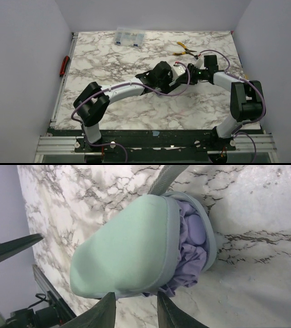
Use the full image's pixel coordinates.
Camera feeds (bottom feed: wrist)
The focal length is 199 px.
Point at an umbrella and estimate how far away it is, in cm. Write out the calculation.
Pixel: (191, 244)
Endpoints: (182, 286), (196, 210)
Span in pixels = sqrt((196 - 182)^2 + (286 - 210)^2) = 77 px
True span ≈ 5.2 cm
Distance from the camera = focal length * true span / span in pixels = 199 * 5.2 / 77 = 13.4 cm
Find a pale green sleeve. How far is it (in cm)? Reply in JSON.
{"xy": [128, 254], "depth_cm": 12.5}
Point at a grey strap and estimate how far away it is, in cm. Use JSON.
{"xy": [170, 170], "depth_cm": 13.2}
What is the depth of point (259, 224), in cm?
13.1
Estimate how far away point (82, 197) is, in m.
0.317
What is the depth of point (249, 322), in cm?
15.3
